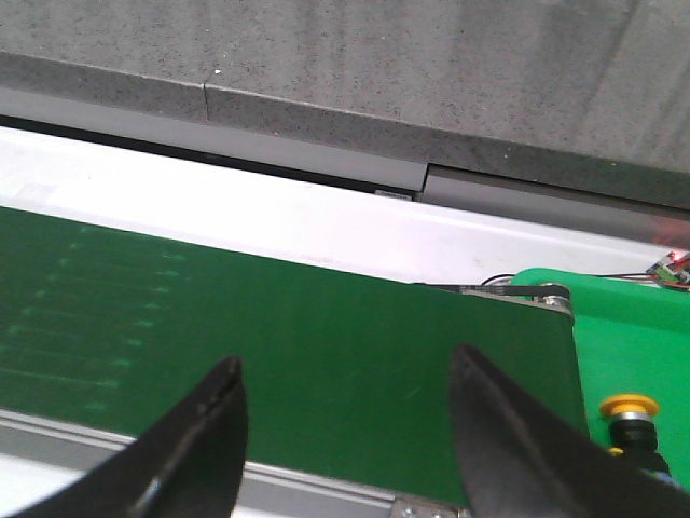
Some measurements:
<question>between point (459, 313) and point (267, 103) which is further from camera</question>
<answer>point (267, 103)</answer>
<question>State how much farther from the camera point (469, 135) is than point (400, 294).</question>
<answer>108 mm</answer>
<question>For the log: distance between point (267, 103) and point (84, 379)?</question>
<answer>294 mm</answer>
